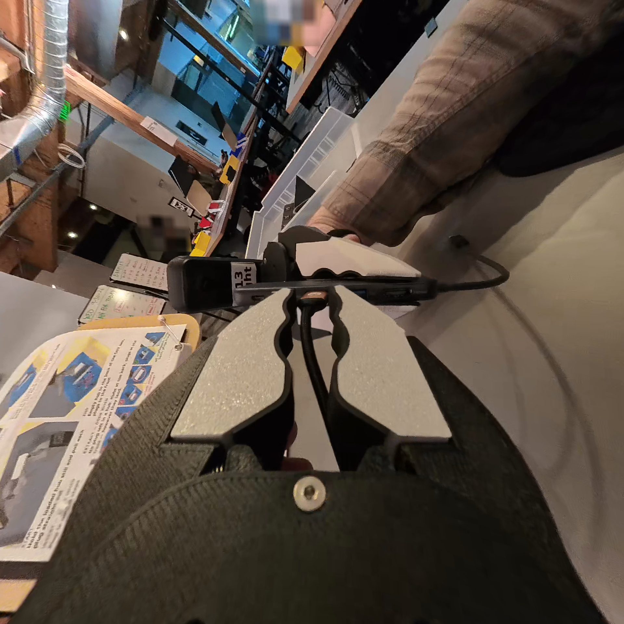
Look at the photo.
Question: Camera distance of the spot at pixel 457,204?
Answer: The depth is 11.8 inches.

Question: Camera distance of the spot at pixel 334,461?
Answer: The depth is 12.1 inches.

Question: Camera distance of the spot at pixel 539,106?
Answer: The depth is 9.6 inches.

